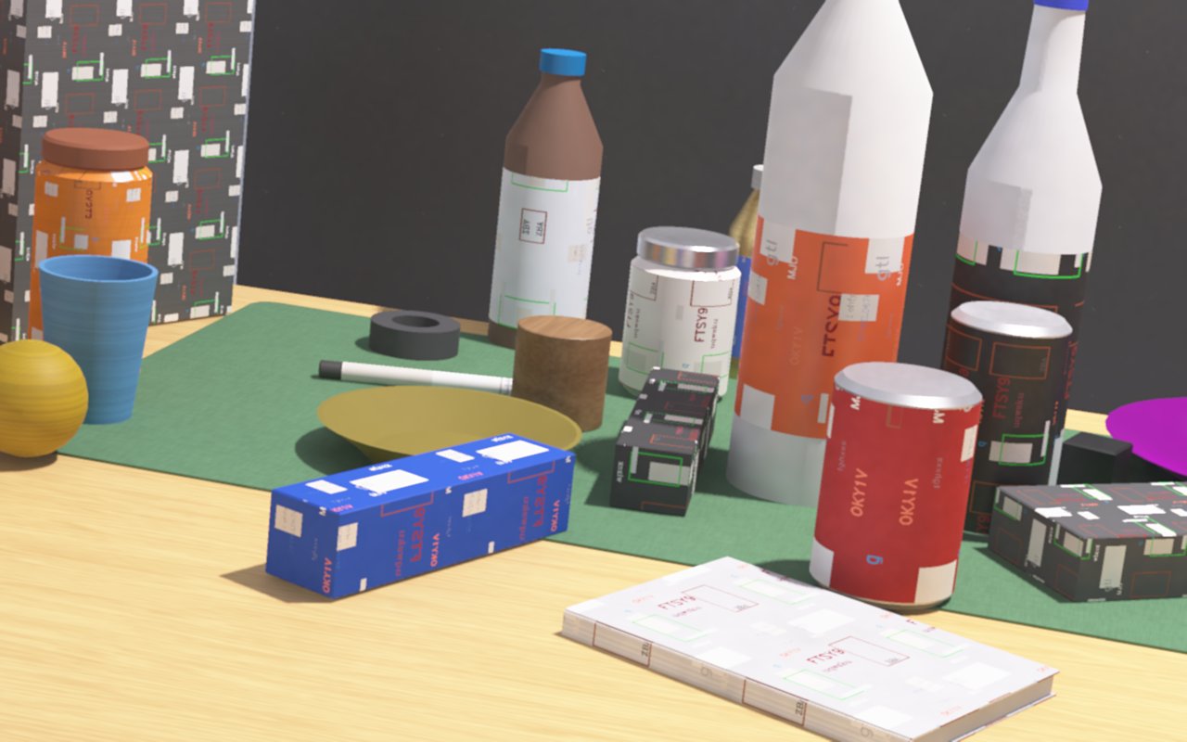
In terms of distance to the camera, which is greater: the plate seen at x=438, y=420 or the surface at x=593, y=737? The farther one is the plate seen at x=438, y=420.
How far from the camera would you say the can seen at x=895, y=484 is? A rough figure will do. Depth: 1.2 metres.
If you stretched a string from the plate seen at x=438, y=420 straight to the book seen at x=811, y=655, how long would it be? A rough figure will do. About 0.4 metres apart.
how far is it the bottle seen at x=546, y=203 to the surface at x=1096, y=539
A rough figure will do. That's roughly 0.5 metres.
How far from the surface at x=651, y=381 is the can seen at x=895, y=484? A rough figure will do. I'd say 0.3 metres.
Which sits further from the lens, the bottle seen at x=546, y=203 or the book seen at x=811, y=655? The bottle is further.
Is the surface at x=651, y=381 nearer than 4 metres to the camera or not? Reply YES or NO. YES
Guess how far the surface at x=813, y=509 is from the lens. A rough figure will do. It's roughly 1.4 metres from the lens.
